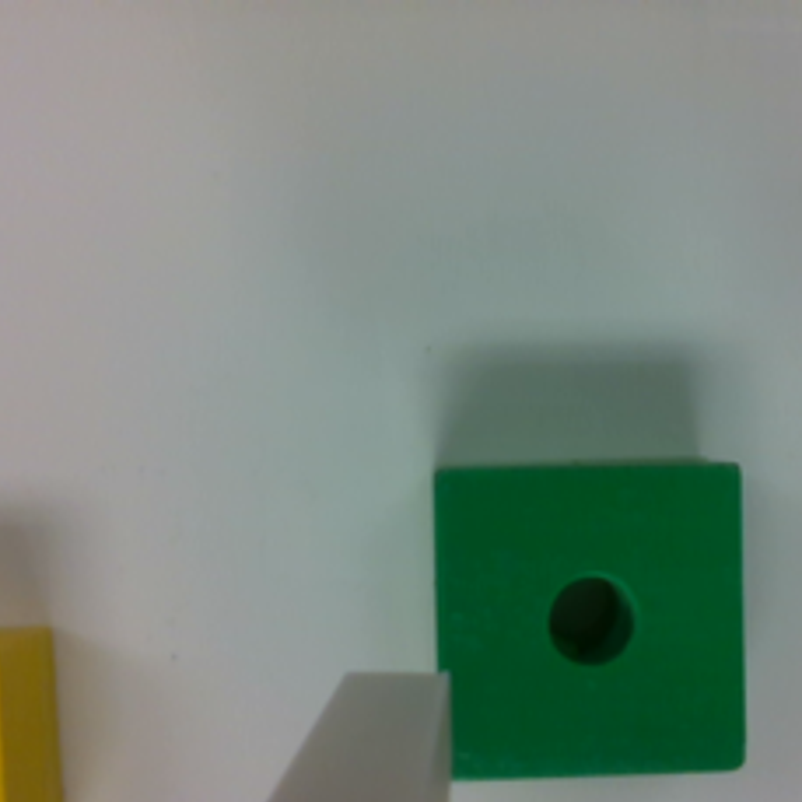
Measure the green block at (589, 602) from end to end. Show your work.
Physical size ≈ 5.5 cm
Edge pixels: (586, 468), (595, 773)
Size in pixels = √((595 − 586)² + (773 − 468)²) = 305 px
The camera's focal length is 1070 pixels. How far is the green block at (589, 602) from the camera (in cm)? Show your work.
Depth = focal length × physical size / size in pixels = 1070 × 5.5 / 305 = 19.3 cm
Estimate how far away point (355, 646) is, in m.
0.220
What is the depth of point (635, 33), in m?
0.222
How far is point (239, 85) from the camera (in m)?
0.217
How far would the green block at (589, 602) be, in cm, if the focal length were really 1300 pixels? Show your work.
Depth = focal length × physical size / size in pixels = 1300 × 5.5 / 305 = 23.4 cm
